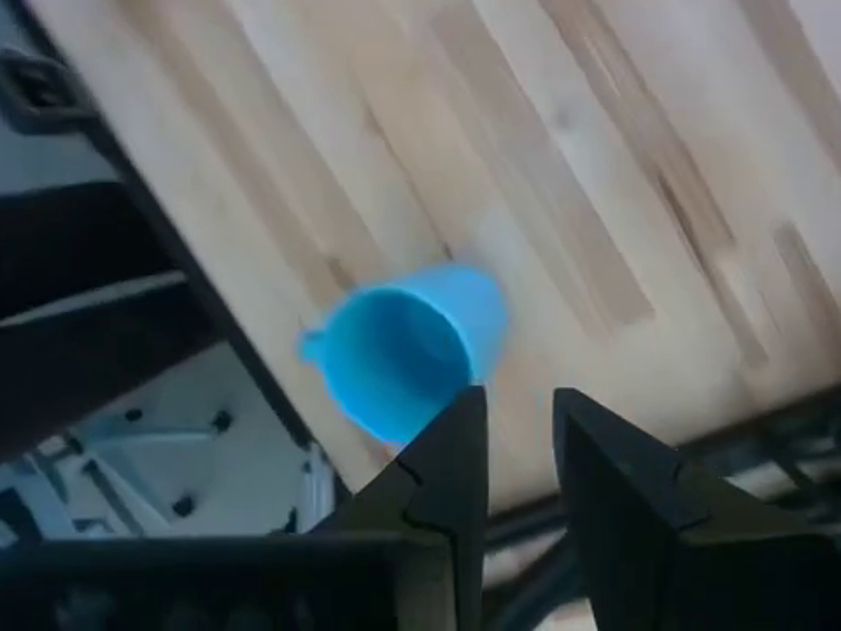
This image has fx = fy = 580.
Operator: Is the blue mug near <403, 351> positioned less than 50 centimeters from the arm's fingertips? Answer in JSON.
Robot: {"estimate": true}
